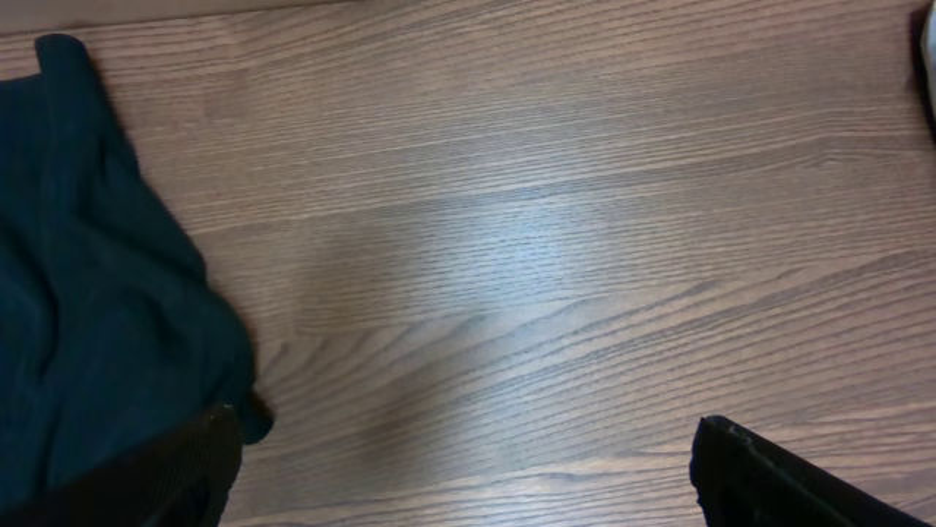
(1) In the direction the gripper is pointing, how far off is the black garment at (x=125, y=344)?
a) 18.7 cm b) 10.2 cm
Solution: a
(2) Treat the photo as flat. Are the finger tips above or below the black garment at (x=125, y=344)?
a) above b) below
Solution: b
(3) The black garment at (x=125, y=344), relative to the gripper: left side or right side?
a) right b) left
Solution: b
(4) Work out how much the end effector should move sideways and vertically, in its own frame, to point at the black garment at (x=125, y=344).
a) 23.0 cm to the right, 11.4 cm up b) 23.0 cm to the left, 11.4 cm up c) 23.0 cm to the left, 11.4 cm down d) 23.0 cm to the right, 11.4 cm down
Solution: c
